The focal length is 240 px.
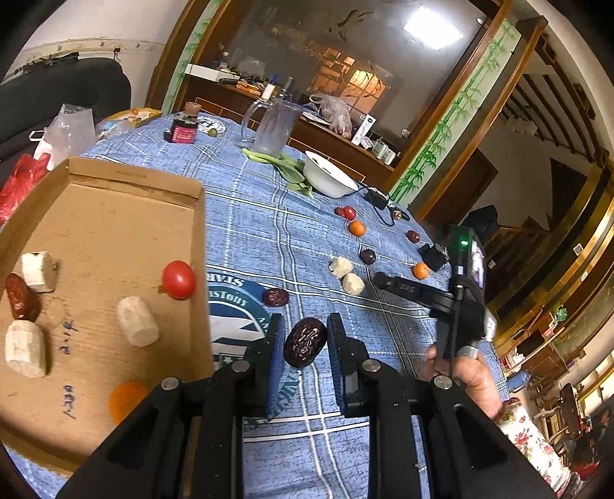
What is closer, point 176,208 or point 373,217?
point 176,208

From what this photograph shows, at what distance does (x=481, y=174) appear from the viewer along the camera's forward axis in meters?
3.636

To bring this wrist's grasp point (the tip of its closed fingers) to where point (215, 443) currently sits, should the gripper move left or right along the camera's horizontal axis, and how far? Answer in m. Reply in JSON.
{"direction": "left", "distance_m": 0.023}

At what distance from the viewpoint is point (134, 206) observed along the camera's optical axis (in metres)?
0.221

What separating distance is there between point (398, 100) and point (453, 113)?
1.064 ft

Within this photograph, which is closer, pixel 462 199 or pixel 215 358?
pixel 215 358

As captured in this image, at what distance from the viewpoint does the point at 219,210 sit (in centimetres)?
30.6

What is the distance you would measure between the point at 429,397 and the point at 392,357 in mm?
226

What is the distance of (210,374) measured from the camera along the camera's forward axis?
5.05 inches

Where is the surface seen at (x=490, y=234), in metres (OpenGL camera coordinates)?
(2.431, 0.319, -2.399)

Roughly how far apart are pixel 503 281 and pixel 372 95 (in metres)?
3.066

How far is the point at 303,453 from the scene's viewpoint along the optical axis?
13.7cm

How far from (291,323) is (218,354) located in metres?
0.086

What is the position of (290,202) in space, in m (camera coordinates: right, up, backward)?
(-0.027, 0.096, -0.399)

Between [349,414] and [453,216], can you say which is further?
[453,216]

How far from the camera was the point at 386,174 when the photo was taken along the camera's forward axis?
1068 millimetres

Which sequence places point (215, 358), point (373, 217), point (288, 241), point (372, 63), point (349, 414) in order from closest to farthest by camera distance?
point (349, 414) < point (215, 358) < point (288, 241) < point (373, 217) < point (372, 63)

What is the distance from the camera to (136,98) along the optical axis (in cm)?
92.9

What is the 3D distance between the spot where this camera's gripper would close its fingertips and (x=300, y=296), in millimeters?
138

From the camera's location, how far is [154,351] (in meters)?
0.140

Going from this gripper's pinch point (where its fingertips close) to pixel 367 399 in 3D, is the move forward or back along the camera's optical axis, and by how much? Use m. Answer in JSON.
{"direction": "back", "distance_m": 0.062}

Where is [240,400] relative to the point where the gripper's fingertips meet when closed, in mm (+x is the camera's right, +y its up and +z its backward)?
(-22, -13, 63)

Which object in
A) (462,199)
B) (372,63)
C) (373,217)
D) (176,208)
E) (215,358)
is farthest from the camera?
(462,199)

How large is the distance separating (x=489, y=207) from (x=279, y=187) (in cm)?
330.2

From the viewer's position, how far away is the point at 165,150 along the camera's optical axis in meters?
0.322

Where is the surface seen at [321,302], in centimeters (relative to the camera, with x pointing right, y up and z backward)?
(1.7, -5.1, -27.3)

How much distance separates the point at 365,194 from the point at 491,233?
2811 mm
